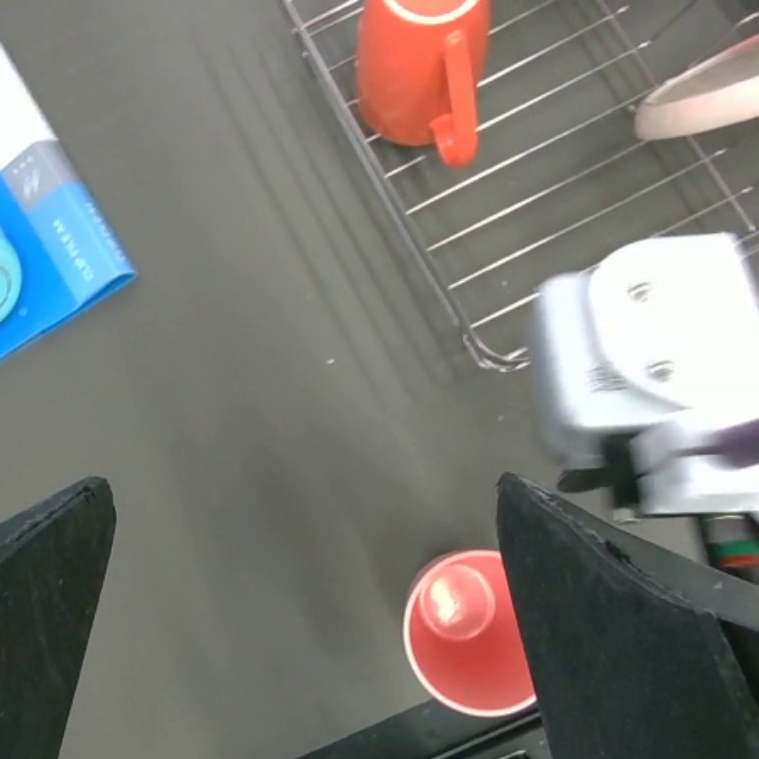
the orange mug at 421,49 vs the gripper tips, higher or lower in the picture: higher
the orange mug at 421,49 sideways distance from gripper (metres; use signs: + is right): +0.064
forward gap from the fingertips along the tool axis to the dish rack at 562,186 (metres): 0.329
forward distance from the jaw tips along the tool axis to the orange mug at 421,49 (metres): 0.299
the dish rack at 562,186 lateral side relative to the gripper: right
